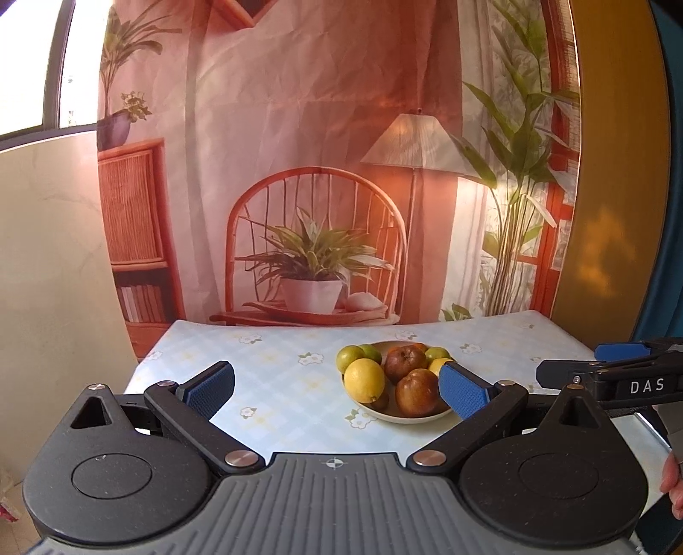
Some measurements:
Between the green fruit at (x=349, y=353) and the lemon at (x=363, y=376), how far is it? Reply in plain English.
Straight-line distance, the lemon at (x=363, y=376) to the green fruit at (x=349, y=353): 2.3in.
distance camera the green fruit at (x=349, y=353)
Answer in a sentence.
The z-distance from the camera to the green fruit at (x=349, y=353) is 17.7in.
In this picture, how far from the camera is the lemon at (x=363, y=376)? Answer in a sentence.
The camera is separated from the lemon at (x=363, y=376) by 15.7in.
Can you estimate how wide the lemon at (x=363, y=376) actually is? Answer in a sentence.
The width of the lemon at (x=363, y=376) is 2.1in.
